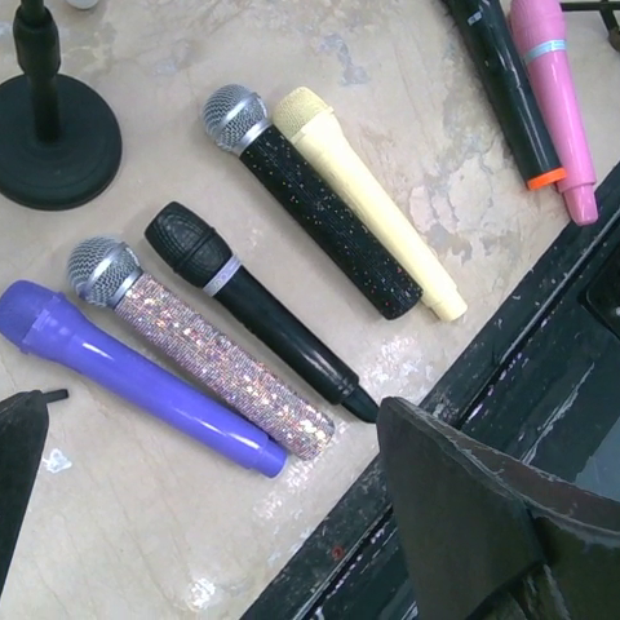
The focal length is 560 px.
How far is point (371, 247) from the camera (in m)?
0.451
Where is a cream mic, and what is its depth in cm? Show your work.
Position in the image: (375, 200)
Edges: (285, 95), (465, 311)
Apparent span = sqrt((465 - 285)**2 + (311 - 95)**2) = 281 px
Real span ~ 23.4 cm
Depth = focal length * real span / apparent span = 560 * 23.4 / 281 = 46.6 cm
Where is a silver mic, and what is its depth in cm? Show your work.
Position in the image: (220, 364)
Edges: (74, 249), (328, 440)
Apparent span = sqrt((328 - 74)**2 + (440 - 249)**2) = 318 px
Real span ~ 22.9 cm
Depth = focal length * real span / apparent span = 560 * 22.9 / 318 = 40.3 cm
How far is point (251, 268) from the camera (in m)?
0.459
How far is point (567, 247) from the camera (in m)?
0.540
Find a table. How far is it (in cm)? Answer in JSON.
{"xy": [110, 517], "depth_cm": 40.4}
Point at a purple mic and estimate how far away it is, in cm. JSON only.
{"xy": [142, 385], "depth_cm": 39.2}
